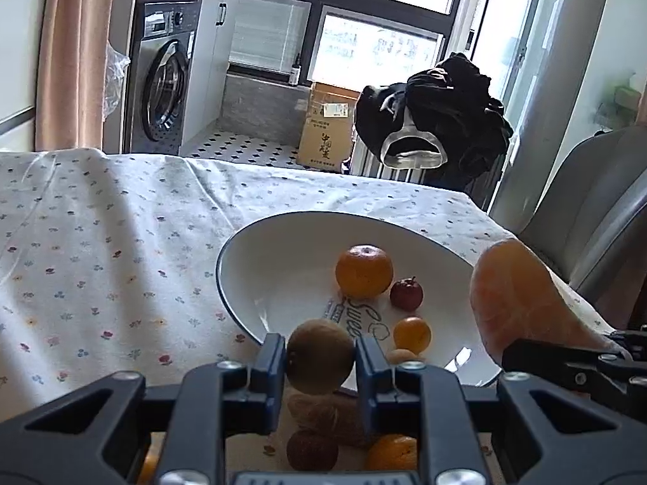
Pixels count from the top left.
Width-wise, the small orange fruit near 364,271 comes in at 1.7 inches.
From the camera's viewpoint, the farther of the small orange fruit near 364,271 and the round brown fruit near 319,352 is the small orange fruit.
